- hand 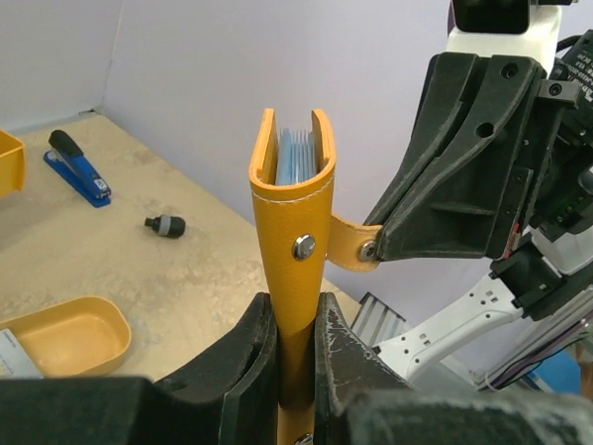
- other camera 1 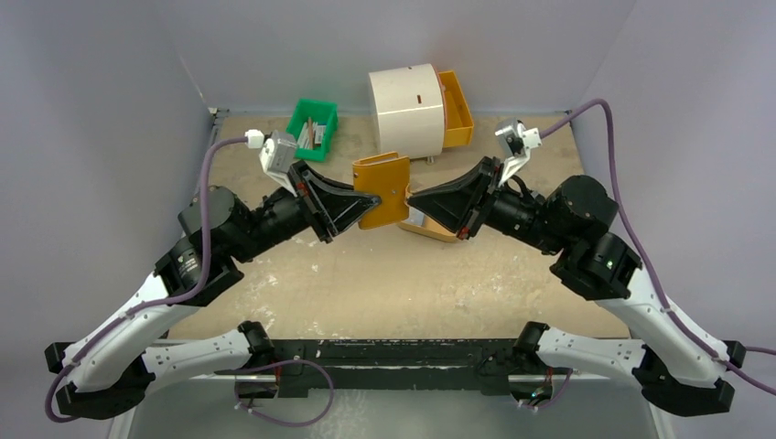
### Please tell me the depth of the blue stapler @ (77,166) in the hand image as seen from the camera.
750 millimetres

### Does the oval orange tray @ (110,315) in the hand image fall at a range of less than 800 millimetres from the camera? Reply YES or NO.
YES

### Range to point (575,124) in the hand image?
259 millimetres

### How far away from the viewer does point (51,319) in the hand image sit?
569 millimetres

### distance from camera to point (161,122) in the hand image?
942 millimetres

